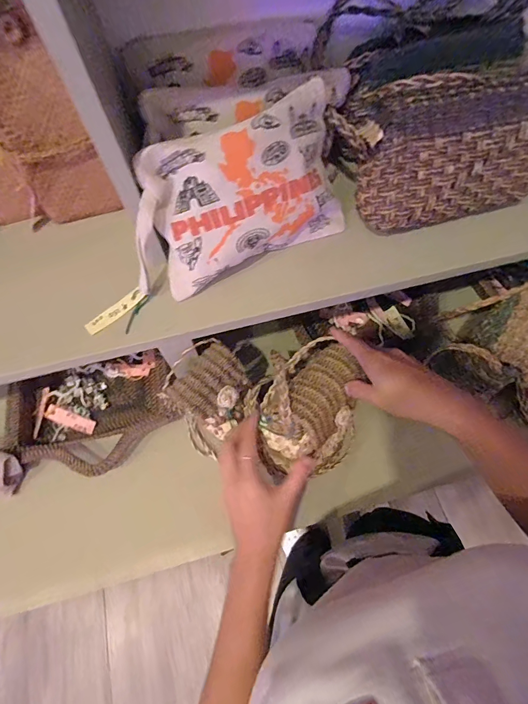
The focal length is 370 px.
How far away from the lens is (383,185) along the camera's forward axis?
37.4 cm

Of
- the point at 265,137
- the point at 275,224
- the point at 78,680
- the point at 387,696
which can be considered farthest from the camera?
the point at 78,680

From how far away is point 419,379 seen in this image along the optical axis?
0.350 meters

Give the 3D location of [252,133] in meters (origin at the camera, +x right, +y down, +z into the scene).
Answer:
(-0.011, -0.200, 0.336)

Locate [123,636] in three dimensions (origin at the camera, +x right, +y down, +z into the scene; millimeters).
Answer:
(-476, 969, 1245)

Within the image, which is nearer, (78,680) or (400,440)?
(400,440)

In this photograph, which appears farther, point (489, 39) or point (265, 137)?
point (489, 39)

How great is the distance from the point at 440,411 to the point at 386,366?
0.064 meters

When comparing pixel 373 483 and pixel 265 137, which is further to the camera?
pixel 373 483

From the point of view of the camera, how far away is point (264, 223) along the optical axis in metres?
0.374

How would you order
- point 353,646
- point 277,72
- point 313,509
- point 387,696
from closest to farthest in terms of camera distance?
point 387,696 → point 353,646 → point 277,72 → point 313,509

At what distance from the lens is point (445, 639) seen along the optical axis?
203mm

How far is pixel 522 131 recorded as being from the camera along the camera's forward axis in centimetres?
36.9

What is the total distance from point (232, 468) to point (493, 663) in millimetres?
264

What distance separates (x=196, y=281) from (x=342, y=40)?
0.348 metres

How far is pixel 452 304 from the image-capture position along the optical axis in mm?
615

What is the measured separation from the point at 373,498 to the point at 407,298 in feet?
1.040

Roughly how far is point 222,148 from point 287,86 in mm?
114

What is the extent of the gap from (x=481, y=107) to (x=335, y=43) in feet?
0.679

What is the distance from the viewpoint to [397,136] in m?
0.347

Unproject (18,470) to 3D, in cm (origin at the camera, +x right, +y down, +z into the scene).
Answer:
(-33.4, 16.1, 49.7)

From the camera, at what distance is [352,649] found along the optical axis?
0.725 feet

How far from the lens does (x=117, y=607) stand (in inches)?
50.05
